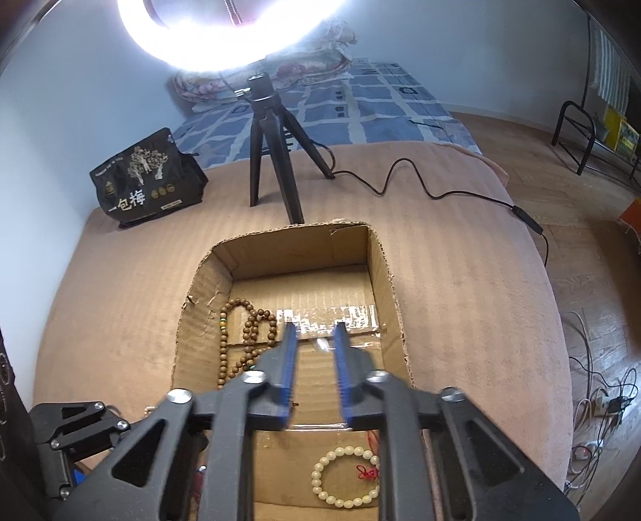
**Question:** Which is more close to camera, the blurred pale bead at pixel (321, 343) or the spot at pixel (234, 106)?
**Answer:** The blurred pale bead at pixel (321, 343)

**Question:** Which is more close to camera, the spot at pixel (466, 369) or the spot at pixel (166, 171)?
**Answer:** The spot at pixel (466, 369)

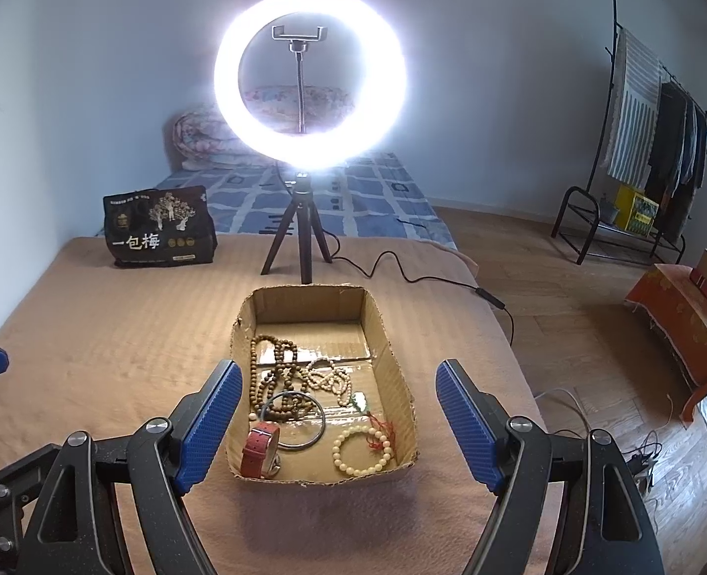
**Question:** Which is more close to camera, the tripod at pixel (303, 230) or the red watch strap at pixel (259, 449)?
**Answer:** The red watch strap

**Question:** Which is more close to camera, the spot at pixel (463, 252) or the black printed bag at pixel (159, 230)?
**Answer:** The black printed bag at pixel (159, 230)

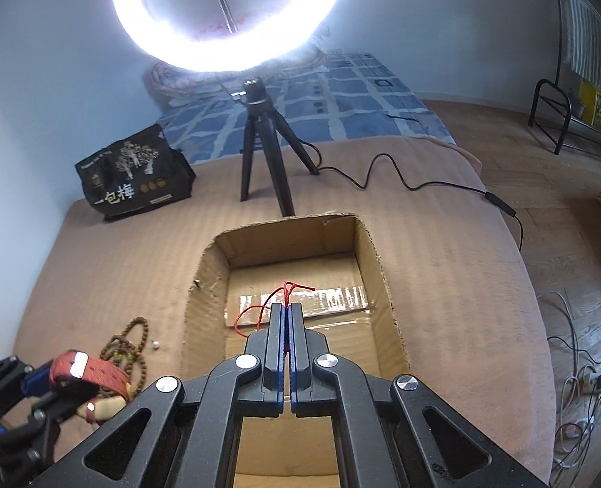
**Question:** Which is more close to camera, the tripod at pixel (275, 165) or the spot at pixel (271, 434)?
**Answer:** The spot at pixel (271, 434)

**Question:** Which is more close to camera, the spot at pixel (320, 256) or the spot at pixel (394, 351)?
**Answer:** The spot at pixel (394, 351)

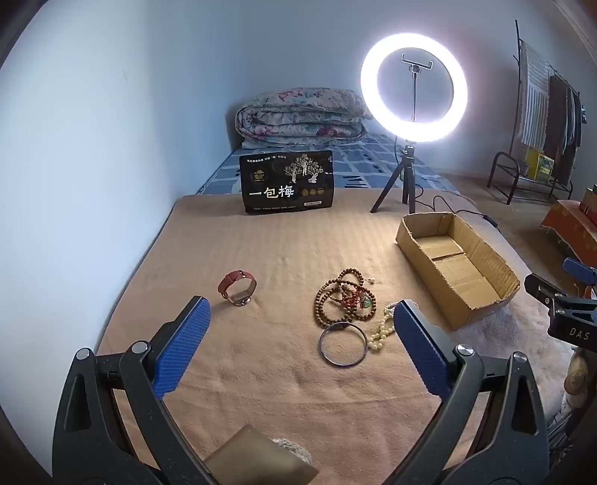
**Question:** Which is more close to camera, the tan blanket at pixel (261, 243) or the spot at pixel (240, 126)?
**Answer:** The tan blanket at pixel (261, 243)

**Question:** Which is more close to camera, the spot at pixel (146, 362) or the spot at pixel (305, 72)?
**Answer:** The spot at pixel (146, 362)

